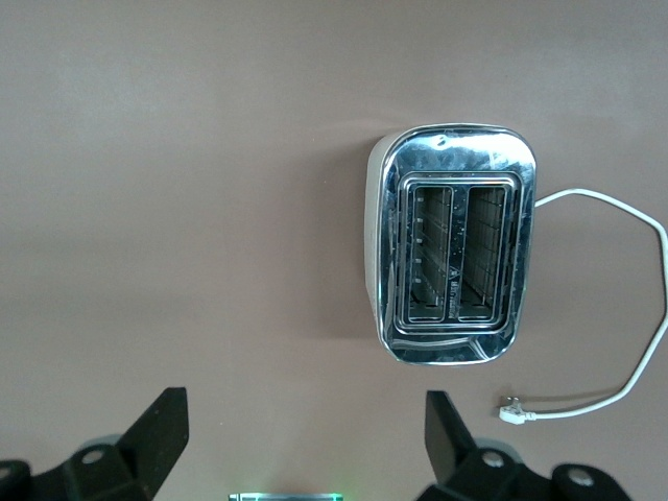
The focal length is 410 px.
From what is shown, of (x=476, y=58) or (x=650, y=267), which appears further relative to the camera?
(x=650, y=267)

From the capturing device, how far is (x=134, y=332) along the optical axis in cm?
60.8

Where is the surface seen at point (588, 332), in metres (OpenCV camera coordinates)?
(0.390, 0.125, 0.622)

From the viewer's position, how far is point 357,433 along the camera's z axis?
662 mm

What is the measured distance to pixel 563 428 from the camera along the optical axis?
666mm

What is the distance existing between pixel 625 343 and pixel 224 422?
0.649 meters

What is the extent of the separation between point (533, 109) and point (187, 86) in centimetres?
46.0

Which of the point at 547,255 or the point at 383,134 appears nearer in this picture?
the point at 383,134

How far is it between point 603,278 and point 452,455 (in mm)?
609

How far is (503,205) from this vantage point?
0.393m

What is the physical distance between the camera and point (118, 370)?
0.623 metres

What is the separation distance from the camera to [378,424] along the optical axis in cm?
65.8

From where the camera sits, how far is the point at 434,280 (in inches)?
17.79

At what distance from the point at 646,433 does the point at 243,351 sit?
68.1 cm

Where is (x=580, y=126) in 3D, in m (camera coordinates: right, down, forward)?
(0.332, -0.171, 0.545)

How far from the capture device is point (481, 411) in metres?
0.655

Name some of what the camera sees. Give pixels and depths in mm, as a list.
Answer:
- toaster (450,261): 408 mm

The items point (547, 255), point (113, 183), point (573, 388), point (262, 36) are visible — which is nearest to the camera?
point (262, 36)
